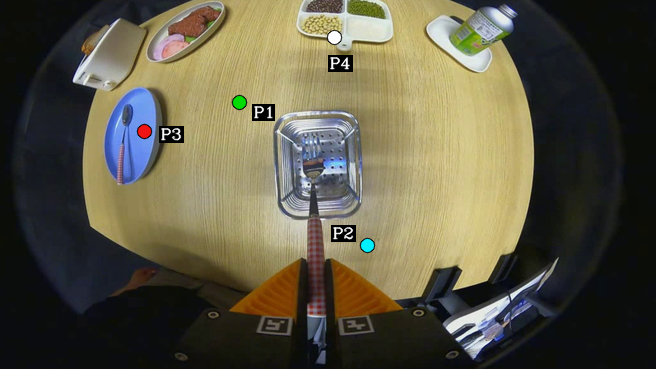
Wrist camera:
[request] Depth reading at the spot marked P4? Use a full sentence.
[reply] Looking through the camera, the spot marked P4 is about 9.3 in away.
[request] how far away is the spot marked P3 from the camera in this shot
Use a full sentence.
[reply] The spot marked P3 sits 10.4 in from the camera.
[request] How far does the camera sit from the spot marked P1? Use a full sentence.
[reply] The range from the camera to the spot marked P1 is 10.6 in.
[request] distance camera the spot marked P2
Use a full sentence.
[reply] Relative to the camera, the spot marked P2 sits at a depth of 11.9 in.
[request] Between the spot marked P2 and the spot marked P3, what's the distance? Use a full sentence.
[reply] The 3D distance between the spot marked P2 and the spot marked P3 comes to 18.1 in.
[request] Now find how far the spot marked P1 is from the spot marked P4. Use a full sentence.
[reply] The spot marked P4 and the spot marked P1 are 7.3 in apart.
